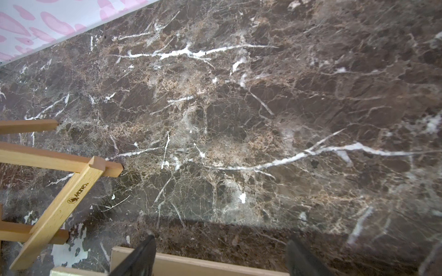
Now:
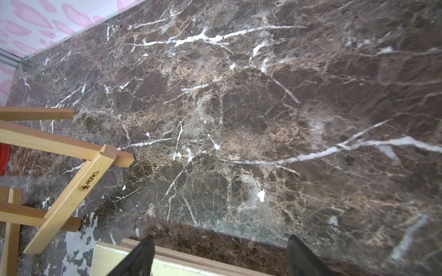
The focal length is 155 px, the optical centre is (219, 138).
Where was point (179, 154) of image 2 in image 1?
[167, 162]
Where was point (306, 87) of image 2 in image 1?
[279, 100]
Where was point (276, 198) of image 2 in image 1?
[256, 199]
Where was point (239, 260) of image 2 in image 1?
[224, 257]
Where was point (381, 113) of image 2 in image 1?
[338, 124]
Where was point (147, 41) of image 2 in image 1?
[132, 53]
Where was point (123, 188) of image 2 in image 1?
[113, 197]
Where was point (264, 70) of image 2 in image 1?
[243, 85]
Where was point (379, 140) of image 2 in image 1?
[337, 146]
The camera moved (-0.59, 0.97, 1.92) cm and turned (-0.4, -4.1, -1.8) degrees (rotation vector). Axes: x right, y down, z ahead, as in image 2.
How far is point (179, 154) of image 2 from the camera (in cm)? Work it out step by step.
Match in image 1: (167, 162)
Lens distortion: small
With the camera's turn undone = (167, 162) rotated by (0.4, 4.1, 1.8) degrees = (178, 159)
Shift in y = 159 − 154 = 5 px, too small to triangulate
Estimated depth ≈ 22.4 cm
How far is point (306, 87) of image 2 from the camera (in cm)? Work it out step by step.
Match in image 1: (279, 100)
Lens distortion: small
With the camera's turn undone = (279, 100) rotated by (0.4, 4.1, 1.8) degrees = (293, 100)
Shift in x = 293 − 306 = -13 px
Pixels from centre = 293 − 219 = 74 px
Depth = (focal length × move right − pixels from centre × move ahead) / shift = (155 × (-0.59) − 74 × 1.92) / (-13) = (-91.45 − 142.08) / (-13) = -233.53 / (-13) = 18.0 cm
